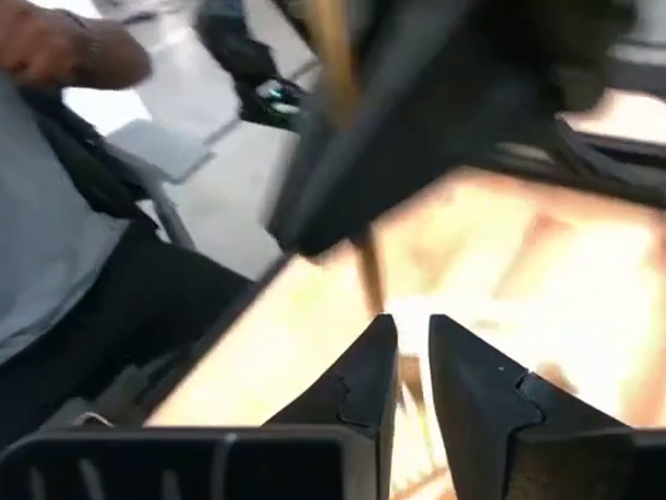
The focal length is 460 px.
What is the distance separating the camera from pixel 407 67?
3.36 inches

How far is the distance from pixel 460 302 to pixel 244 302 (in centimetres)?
20.6

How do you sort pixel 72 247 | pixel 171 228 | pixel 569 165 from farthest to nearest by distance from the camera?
pixel 171 228 > pixel 72 247 > pixel 569 165

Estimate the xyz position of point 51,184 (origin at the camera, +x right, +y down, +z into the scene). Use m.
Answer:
(-0.399, -0.094, 0.689)

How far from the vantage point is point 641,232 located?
37.1cm

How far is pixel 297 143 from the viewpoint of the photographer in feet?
0.323

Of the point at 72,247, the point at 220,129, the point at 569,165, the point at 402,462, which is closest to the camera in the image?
the point at 402,462

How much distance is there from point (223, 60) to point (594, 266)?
0.513m

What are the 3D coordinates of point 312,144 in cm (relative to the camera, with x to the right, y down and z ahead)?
(-0.4, -2.1, 9.4)

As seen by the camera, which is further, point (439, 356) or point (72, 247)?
point (72, 247)

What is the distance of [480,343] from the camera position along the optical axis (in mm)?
86

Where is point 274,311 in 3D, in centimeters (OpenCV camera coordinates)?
(-5.3, 5.7, 43.5)

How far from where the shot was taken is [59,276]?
67.1 cm

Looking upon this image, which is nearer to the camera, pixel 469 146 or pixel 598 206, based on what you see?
pixel 469 146

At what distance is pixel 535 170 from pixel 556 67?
15.18 inches

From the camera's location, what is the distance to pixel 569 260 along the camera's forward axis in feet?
1.230

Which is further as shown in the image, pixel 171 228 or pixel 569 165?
pixel 171 228

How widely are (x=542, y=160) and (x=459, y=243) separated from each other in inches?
5.16

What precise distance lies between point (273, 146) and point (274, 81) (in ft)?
5.397

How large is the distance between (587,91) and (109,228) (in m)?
0.795

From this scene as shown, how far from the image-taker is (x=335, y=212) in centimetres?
9.3

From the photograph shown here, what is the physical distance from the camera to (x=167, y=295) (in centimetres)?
68.4

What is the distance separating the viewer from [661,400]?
0.920 feet
